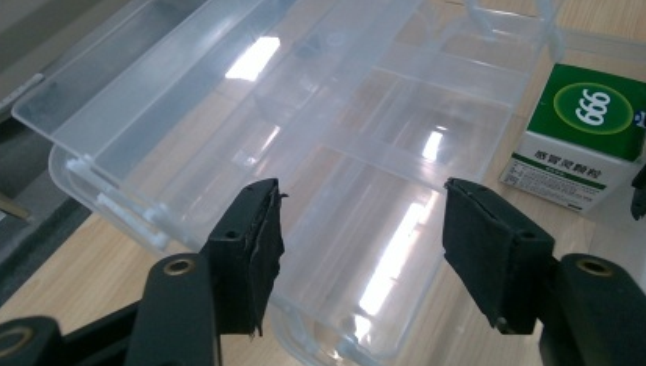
Depth to the spot at (348, 324), please.
28.1 cm.
Checking: how far is the spot at (294, 285) from my camera right now?
30.7 cm.
Is the spot at (495, 127) less than 20 cm away from where the picture was taken? (Y/N)
N.
Given the spot at (57, 285) and the spot at (432, 276), return the one farther from the camera.
The spot at (57, 285).
